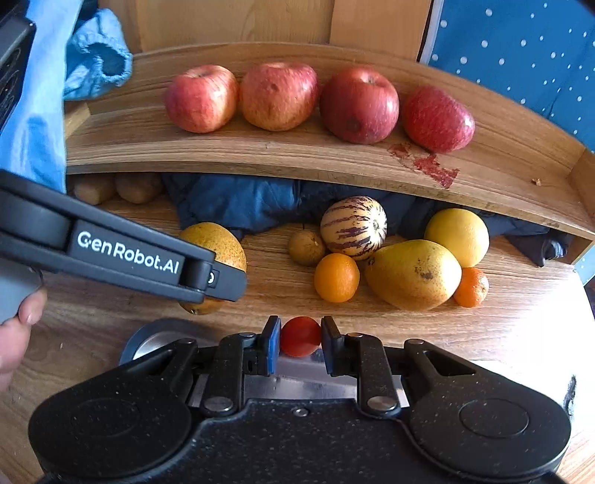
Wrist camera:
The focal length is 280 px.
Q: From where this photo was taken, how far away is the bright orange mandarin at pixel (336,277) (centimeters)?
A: 19.1 centimeters or so.
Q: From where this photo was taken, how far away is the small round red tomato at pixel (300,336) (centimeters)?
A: 13.4 centimeters or so.
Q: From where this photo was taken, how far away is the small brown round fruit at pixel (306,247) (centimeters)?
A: 21.1 centimeters or so.
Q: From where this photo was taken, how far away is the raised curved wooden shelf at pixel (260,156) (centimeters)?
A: 19.9 centimeters or so.
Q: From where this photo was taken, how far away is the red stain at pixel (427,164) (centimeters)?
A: 21.4 centimeters or so.
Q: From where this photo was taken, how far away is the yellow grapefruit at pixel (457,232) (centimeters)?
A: 20.1 centimeters or so.
